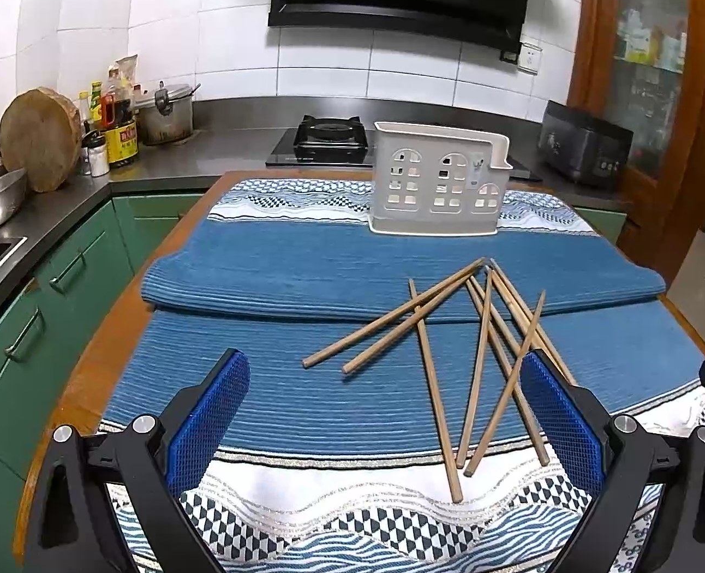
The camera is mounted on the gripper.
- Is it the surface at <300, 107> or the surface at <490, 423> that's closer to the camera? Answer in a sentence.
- I'd say the surface at <490, 423>.
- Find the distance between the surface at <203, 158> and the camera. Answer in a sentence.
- It's roughly 80.1 centimeters from the lens.
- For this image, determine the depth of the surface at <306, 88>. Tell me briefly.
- Looks like 104.4 centimeters.
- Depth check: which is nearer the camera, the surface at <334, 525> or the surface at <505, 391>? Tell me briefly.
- Going with the surface at <334, 525>.
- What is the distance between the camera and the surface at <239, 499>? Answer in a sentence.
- The surface at <239, 499> sits about 18.2 centimeters away.
